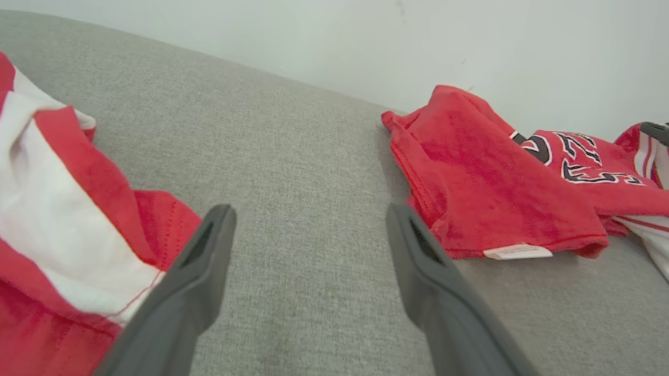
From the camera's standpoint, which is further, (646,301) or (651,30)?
(651,30)

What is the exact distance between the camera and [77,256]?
0.123 metres

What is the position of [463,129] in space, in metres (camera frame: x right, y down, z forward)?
(0.084, -0.039, 0.259)

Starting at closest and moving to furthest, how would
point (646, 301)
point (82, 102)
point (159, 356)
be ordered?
point (159, 356), point (82, 102), point (646, 301)

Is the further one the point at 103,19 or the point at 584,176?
the point at 103,19

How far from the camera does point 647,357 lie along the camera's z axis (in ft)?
0.759

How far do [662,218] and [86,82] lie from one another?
42.3cm

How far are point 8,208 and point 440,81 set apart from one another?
55.6cm

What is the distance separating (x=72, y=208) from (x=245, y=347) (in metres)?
0.083

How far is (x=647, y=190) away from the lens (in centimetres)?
29.2

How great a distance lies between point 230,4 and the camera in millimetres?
479

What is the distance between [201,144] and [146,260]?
0.103m

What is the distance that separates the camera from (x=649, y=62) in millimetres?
581

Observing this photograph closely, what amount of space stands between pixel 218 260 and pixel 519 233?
0.654 feet

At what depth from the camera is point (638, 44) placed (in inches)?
22.08

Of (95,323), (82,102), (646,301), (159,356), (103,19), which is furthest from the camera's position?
(103,19)

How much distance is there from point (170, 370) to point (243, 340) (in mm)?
92

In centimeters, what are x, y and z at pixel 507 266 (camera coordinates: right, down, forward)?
(10.2, 4.7, 24.1)

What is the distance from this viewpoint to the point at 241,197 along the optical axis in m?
0.206

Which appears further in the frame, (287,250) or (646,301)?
(646,301)

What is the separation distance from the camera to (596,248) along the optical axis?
0.254m

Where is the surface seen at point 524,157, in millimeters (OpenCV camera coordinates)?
(115, -19, 242)

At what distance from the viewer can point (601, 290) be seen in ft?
0.856
